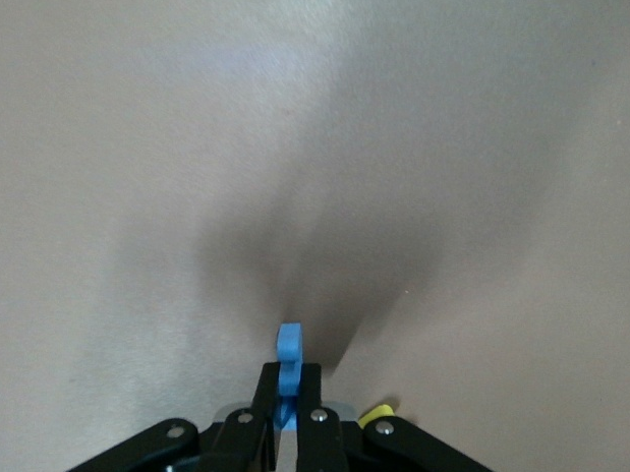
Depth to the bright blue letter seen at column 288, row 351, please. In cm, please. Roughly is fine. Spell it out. Fifteen centimetres.
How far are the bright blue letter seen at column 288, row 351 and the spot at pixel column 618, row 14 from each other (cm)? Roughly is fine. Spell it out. Eighteen centimetres.
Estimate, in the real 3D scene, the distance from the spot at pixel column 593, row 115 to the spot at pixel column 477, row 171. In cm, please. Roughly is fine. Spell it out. Five centimetres.
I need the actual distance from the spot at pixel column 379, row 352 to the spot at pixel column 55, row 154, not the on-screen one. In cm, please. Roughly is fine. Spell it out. Fifteen centimetres.
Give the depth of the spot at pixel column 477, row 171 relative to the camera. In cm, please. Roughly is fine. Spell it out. Sixteen centimetres.
